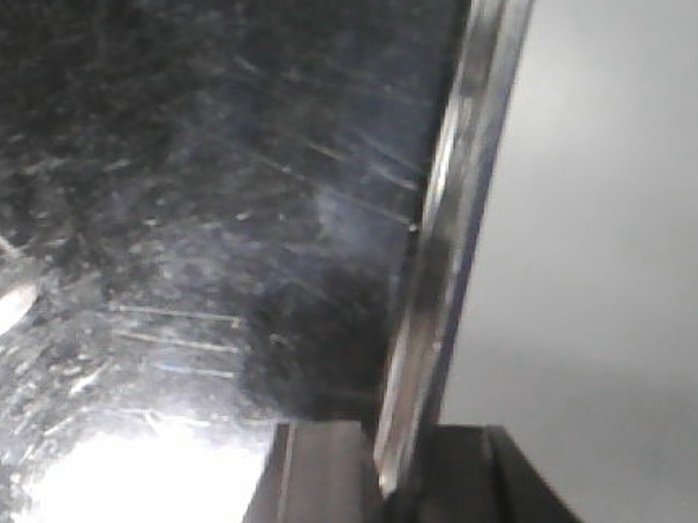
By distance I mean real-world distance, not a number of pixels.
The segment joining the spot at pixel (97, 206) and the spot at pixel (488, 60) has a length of 2.8 inches.
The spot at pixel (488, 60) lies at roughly 5.4 inches from the camera.
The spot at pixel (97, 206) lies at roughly 5.6 inches from the camera.
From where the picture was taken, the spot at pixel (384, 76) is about 5.3 inches away.
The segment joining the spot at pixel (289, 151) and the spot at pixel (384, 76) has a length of 0.8 inches.
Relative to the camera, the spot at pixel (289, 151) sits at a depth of 5.4 inches.
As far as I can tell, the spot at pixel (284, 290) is 5.5 inches from the camera.
